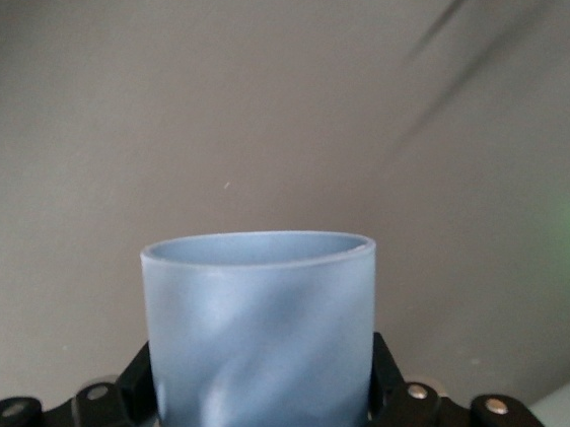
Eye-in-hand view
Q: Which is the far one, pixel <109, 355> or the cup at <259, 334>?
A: Pixel <109, 355>
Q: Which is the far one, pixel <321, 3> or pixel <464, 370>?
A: Pixel <464, 370>
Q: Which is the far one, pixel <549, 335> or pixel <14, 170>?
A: Pixel <549, 335>
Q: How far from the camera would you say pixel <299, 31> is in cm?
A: 46.0 cm
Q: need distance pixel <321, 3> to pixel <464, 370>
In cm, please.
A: 63.2 cm
